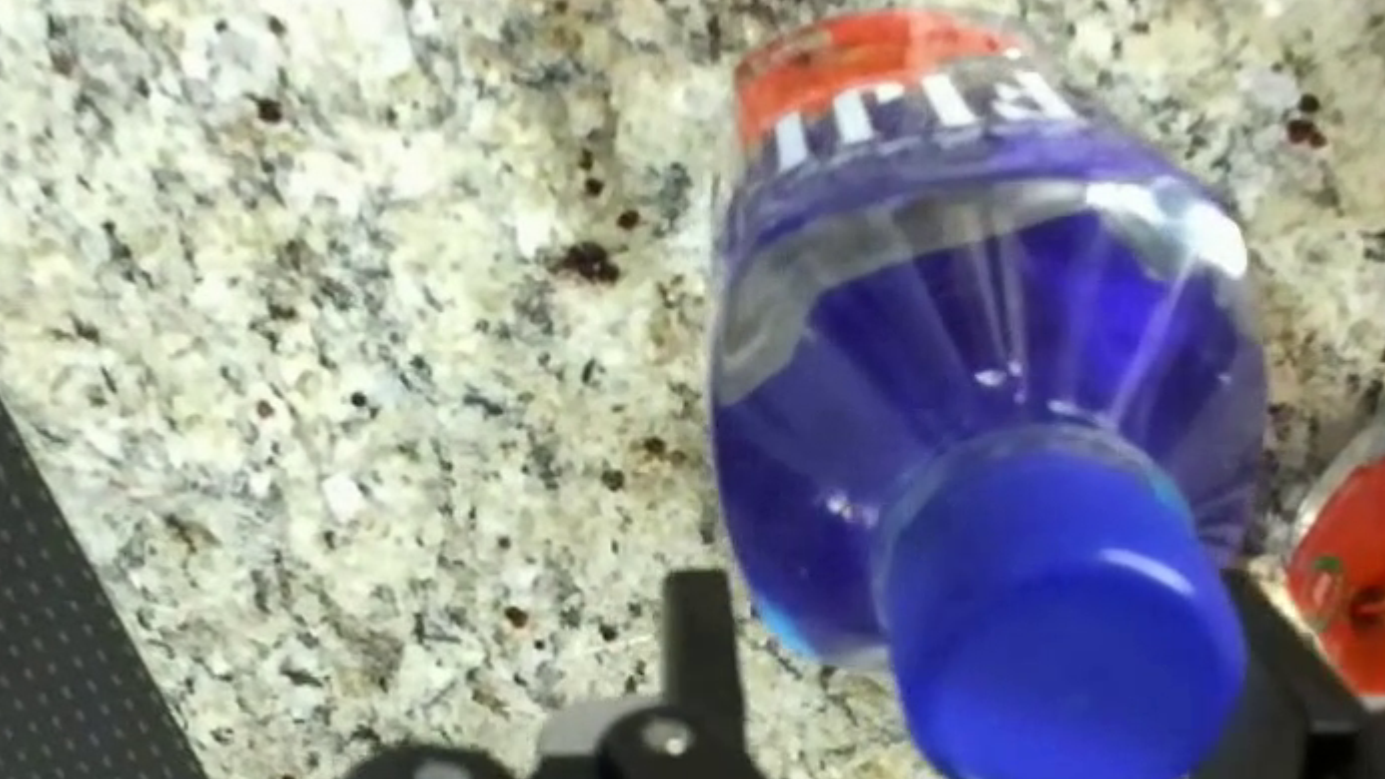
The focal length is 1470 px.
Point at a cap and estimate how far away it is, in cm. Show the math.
Pixel: (1055, 597)
Endpoints: (890, 659), (1230, 601)
Size in the image = sqrt((1230 - 890)^2 + (659 - 601)^2) = 345 px
Physical size ≈ 2.9 cm
Depth = focal length * physical size / size in the image = 1470 * 2.9 / 345 = 12.4 cm
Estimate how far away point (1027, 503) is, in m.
0.126
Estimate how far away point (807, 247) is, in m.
0.165
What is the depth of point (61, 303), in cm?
30.1
